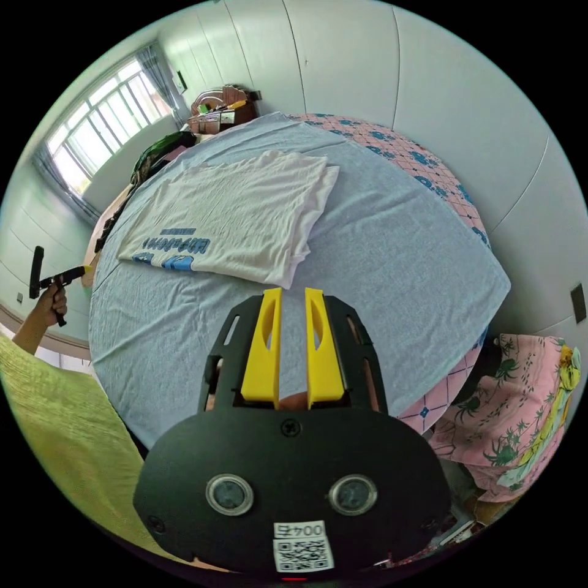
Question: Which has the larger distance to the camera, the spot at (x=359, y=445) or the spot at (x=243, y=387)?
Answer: the spot at (x=243, y=387)

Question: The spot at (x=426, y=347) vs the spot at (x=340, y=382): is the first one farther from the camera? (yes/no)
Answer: yes

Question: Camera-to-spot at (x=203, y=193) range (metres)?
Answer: 0.377 m

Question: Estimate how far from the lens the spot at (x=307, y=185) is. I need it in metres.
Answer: 0.314 m

